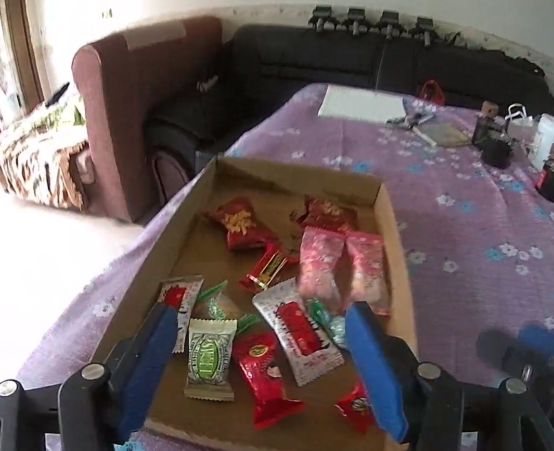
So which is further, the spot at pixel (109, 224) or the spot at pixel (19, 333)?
The spot at pixel (109, 224)

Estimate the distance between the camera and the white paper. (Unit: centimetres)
66.4 centimetres

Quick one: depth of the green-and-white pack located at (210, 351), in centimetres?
20.1 centimetres

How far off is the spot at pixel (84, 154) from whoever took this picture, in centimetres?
131.2 centimetres

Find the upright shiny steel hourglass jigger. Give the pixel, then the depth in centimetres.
No upright shiny steel hourglass jigger in this image

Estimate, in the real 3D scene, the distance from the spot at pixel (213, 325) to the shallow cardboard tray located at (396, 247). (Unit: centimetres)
17.3 centimetres

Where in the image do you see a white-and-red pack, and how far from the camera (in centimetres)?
(300, 330), 22.1 centimetres

